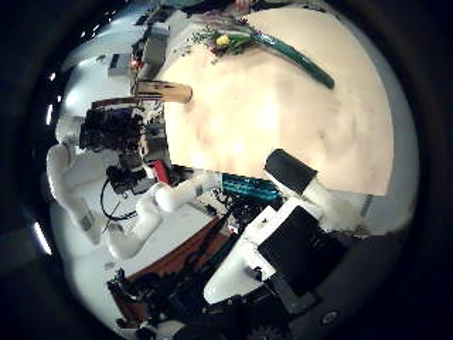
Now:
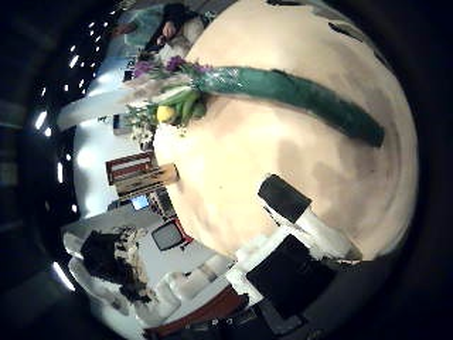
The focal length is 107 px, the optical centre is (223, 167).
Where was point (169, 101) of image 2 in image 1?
[230, 35]
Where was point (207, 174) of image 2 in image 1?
[226, 90]
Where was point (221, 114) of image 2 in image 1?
[253, 56]
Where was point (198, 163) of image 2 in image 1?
[221, 82]
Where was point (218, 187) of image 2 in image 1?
[233, 98]
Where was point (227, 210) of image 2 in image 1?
[234, 115]
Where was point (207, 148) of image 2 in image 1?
[234, 72]
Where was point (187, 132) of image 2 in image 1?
[217, 61]
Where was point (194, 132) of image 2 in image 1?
[223, 63]
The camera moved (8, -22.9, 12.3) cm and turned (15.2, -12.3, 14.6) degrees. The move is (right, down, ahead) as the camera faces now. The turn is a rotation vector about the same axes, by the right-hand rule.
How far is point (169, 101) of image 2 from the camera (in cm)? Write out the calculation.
In image 1: (230, 35)
Lens distortion: too large to triangulate
Estimated depth: about 16.4 cm
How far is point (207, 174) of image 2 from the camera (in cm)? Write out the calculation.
In image 1: (226, 90)
Lens distortion: too large to triangulate
Estimated depth: about 31.1 cm
